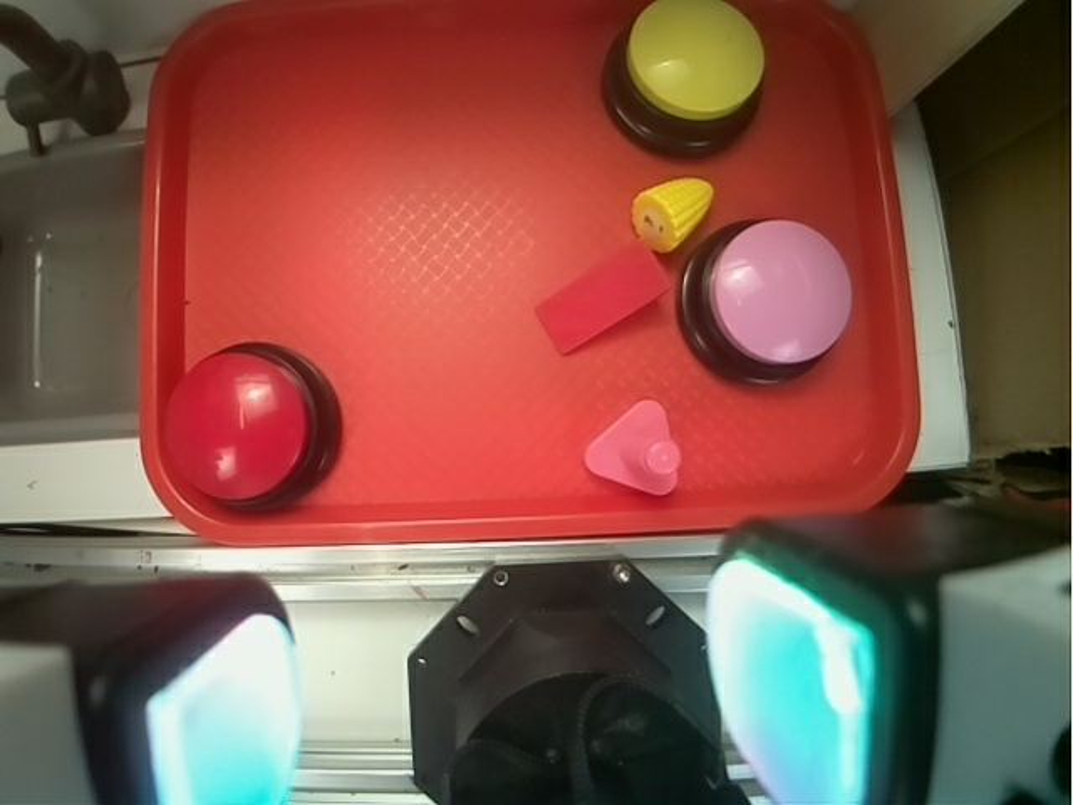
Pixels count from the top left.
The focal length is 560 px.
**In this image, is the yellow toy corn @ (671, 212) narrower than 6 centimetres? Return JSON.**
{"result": true}

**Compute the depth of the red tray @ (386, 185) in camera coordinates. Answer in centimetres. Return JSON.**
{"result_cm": 31}

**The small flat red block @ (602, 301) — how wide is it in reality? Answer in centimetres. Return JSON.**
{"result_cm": 3}

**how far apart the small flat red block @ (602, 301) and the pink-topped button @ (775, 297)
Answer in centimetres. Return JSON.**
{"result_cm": 8}

